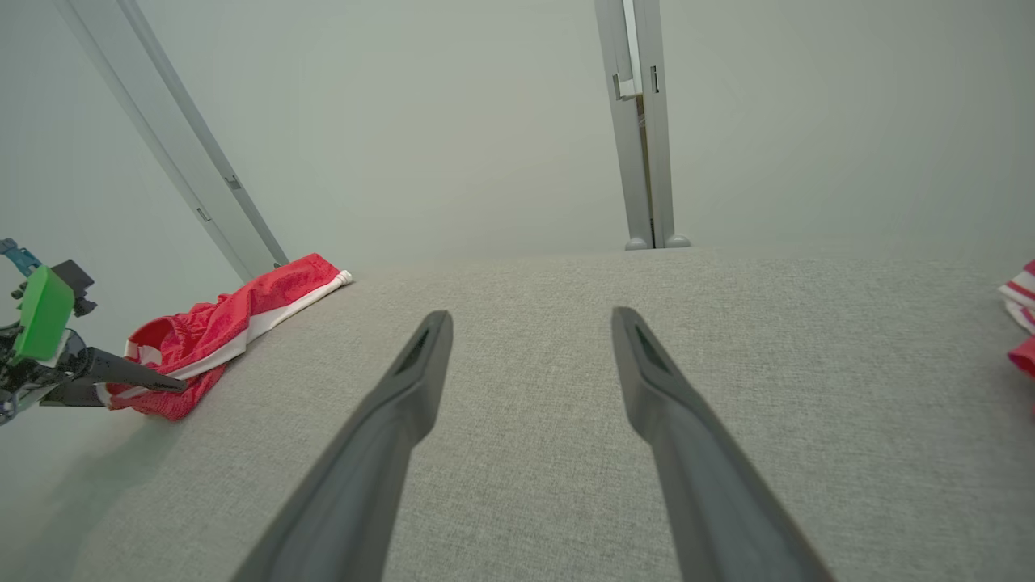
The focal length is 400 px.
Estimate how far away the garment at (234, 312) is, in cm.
44.6
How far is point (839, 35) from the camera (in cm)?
45.2
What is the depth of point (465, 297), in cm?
40.3
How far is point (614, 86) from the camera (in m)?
0.585
